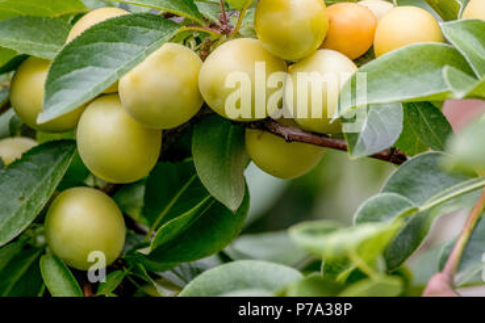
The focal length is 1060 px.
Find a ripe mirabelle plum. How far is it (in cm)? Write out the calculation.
Position in the image: (116, 142)
Endpoints: (86, 109), (146, 175)
Apparent size = sqrt((146 - 86)**2 + (175 - 109)**2) = 89 px
True size ~ 3.1 cm
Distance from the camera = focal length * true size / apparent size = 1060 * 3.1 / 89 = 36.9 cm
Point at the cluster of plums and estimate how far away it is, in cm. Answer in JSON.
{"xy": [197, 80], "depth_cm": 35.4}
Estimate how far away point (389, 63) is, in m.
0.314
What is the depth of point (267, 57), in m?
0.349
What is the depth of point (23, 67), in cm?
39.5
